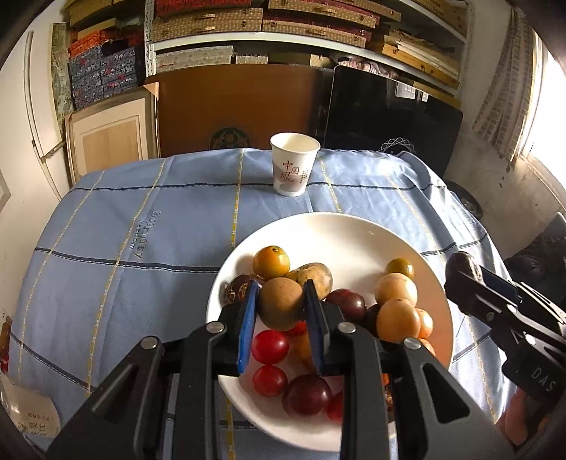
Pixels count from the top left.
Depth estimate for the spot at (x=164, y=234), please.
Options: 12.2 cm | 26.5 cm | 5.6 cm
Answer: 26.5 cm
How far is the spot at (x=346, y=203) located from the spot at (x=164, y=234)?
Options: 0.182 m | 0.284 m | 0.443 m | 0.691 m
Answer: 0.284 m
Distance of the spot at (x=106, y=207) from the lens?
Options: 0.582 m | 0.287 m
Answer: 0.287 m
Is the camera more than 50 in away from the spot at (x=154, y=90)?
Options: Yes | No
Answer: No
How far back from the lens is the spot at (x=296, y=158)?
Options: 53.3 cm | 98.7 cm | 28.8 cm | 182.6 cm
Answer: 28.8 cm
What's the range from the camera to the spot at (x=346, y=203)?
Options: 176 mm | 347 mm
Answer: 347 mm
